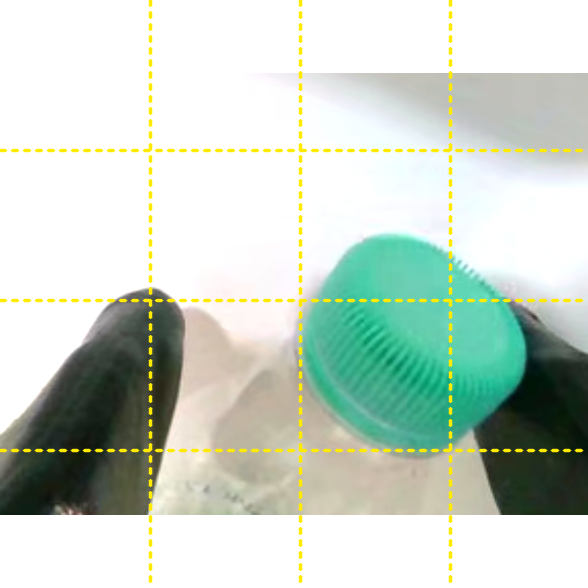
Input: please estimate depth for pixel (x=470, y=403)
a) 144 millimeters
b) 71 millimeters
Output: b
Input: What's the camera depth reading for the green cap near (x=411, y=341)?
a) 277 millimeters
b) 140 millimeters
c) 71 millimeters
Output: c
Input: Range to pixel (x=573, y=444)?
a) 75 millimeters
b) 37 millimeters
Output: a
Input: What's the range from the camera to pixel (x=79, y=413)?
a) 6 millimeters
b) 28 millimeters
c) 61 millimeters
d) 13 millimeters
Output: c
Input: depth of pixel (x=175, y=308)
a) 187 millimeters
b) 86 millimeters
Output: b
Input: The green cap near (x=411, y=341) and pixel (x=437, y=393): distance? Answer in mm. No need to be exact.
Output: 7 millimeters.
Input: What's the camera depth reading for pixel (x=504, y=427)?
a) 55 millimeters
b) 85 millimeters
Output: b
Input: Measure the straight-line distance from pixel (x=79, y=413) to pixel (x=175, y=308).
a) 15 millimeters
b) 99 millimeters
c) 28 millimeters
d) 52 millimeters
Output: c
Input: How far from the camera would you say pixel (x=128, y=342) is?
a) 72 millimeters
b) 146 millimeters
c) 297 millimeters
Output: a
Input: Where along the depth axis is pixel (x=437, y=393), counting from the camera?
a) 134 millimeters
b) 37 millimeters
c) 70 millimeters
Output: c
